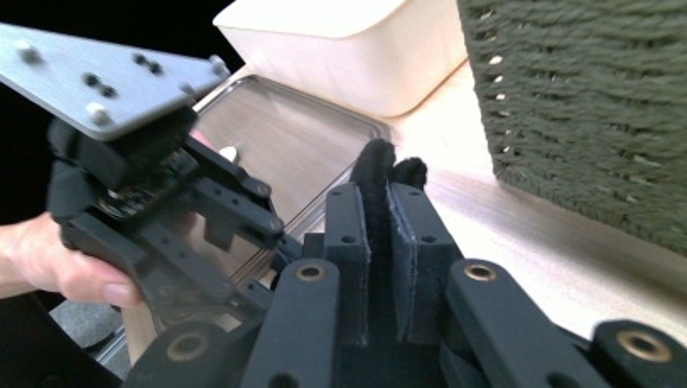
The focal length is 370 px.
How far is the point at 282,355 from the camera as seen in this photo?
5.1 centimetres

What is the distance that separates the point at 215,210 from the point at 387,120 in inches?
5.78

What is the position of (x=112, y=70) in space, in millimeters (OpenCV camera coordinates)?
(-90, -49, 141)

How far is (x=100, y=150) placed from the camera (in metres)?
0.141

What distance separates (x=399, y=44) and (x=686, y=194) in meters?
0.165

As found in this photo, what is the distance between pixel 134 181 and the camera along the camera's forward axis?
164mm

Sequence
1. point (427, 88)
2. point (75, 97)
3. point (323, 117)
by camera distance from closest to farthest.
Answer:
point (75, 97) < point (427, 88) < point (323, 117)

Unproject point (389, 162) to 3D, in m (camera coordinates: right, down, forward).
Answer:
(0.015, -0.010, 0.121)

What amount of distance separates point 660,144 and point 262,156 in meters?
0.271

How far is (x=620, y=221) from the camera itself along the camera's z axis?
151 mm

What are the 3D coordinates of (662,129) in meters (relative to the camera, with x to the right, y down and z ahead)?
(0.098, -0.020, 0.112)

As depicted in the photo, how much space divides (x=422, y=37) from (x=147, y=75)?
0.171 m

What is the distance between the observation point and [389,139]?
0.252m

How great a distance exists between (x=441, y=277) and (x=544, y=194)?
126 millimetres

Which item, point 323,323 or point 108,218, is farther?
point 108,218

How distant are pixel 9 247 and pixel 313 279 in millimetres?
210

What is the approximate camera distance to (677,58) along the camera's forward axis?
97 mm

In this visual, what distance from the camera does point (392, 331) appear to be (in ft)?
0.287

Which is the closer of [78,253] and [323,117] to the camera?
[78,253]

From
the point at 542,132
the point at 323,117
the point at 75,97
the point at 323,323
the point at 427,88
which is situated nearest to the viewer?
the point at 323,323

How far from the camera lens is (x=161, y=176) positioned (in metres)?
0.175

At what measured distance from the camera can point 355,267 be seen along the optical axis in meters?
0.078

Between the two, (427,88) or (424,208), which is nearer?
(424,208)
